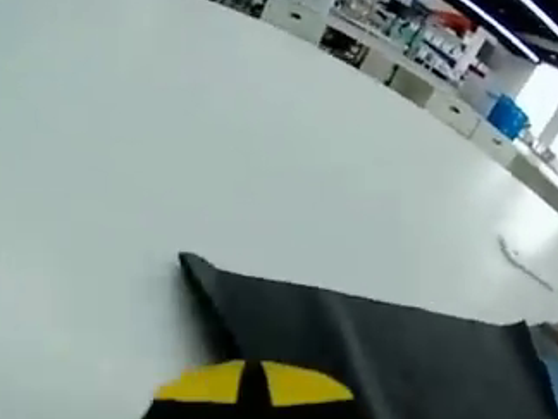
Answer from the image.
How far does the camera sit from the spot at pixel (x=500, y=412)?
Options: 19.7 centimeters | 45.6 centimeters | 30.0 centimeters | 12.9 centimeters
19.7 centimeters

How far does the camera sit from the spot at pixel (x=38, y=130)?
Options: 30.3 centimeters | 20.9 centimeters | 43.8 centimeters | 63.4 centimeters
20.9 centimeters

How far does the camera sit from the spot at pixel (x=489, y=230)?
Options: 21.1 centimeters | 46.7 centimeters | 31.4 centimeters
46.7 centimeters

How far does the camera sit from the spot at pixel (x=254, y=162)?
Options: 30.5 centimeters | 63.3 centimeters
30.5 centimeters

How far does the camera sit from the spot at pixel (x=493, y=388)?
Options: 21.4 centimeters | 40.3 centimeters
21.4 centimeters

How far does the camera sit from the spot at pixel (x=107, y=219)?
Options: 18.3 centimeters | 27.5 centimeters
18.3 centimeters

